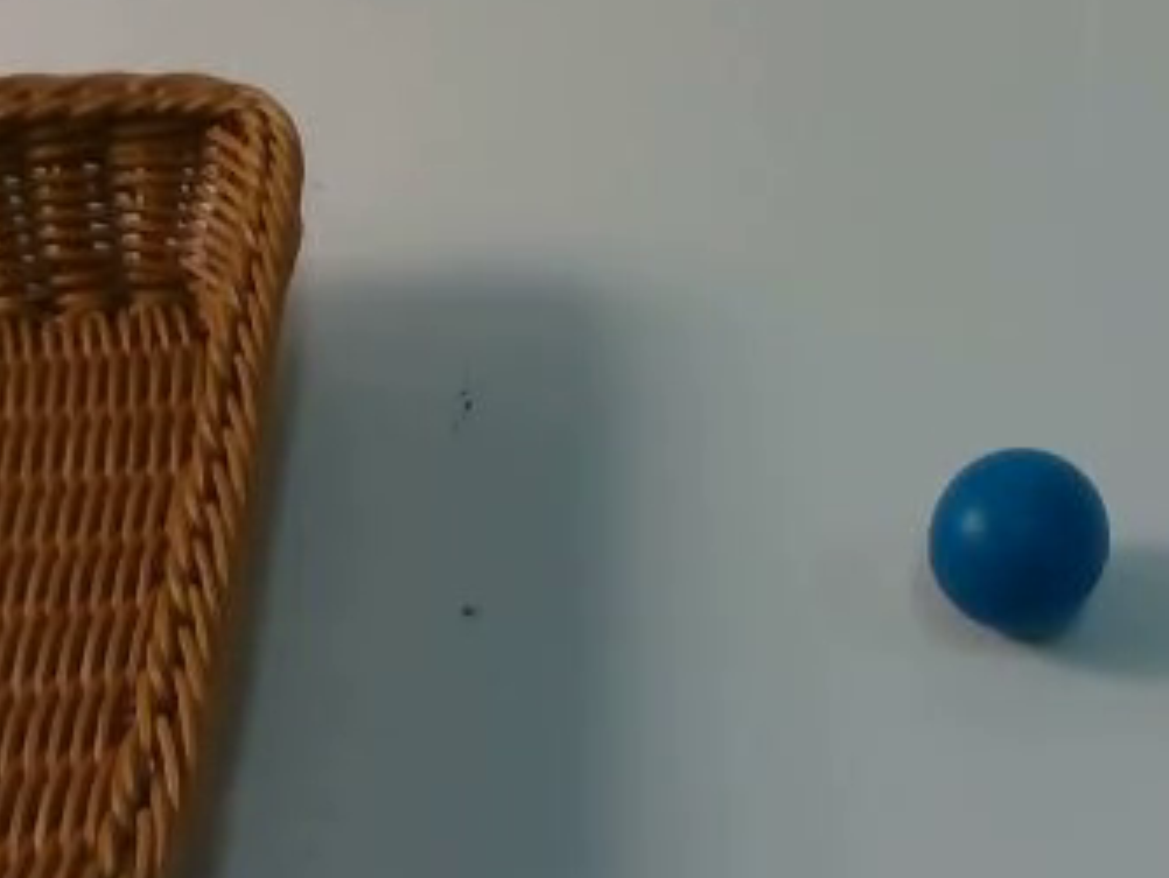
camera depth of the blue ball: 496 millimetres
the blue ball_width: 42 millimetres
